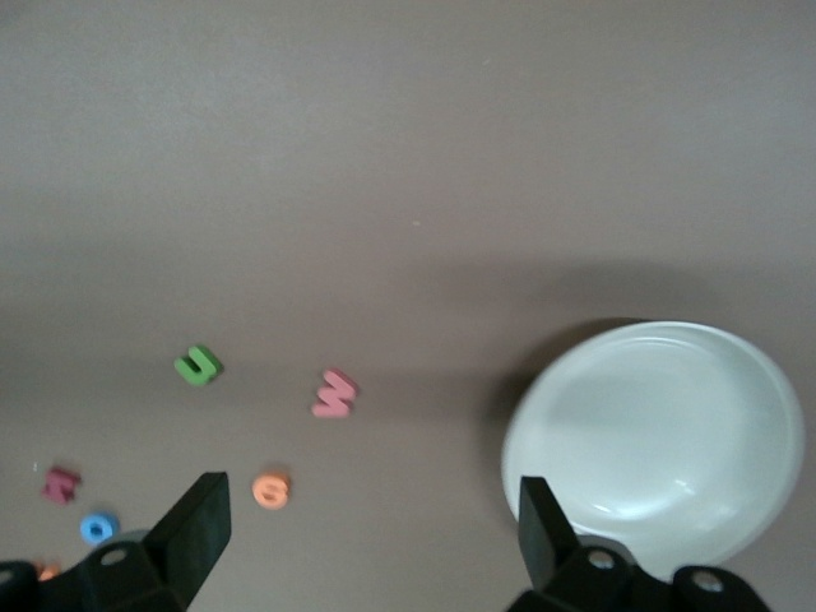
[request] How far away is the plate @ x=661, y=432 from the hand's fingertips (mm)?
[reply] 269
